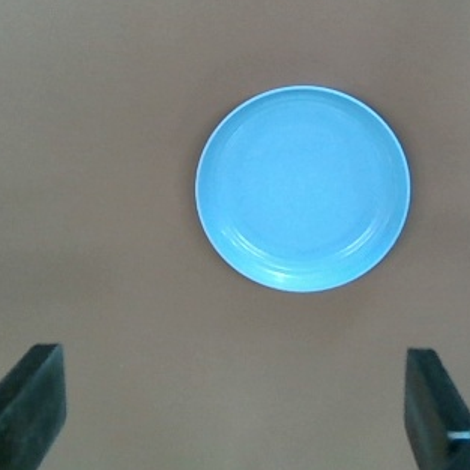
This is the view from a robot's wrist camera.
1. Please work out how wide the blue plate located at <302, 192> is. [metres]
0.201
2. How much distance separates the camera from the blue plate located at <302, 192>? [metres]
0.559
